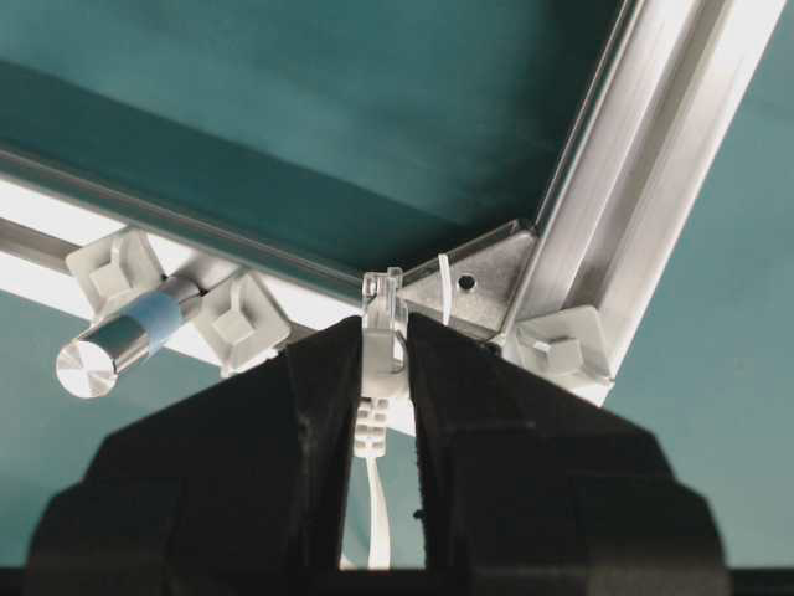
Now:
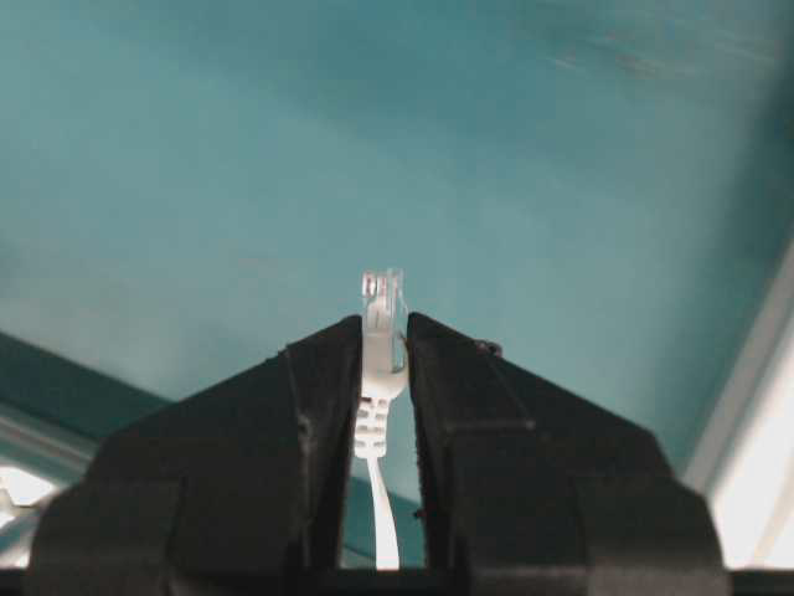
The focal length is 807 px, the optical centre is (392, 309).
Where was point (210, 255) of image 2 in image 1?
out of view
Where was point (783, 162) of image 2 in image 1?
out of view
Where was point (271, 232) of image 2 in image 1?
out of view
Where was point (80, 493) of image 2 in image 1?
on the gripper
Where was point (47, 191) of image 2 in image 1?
out of view
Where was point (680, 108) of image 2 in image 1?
out of view
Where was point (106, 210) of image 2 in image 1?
out of view
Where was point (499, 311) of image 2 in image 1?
out of view
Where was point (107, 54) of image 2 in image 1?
out of view
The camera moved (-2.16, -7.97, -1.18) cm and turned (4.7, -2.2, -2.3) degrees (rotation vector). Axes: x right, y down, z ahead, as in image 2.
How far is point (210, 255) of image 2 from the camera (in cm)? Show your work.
Match in image 1: out of view, so can't triangulate
Estimated depth ≈ 23.3 cm
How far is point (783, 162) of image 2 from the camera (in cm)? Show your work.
Match in image 1: out of view, so can't triangulate
Estimated depth ≈ 20.8 cm
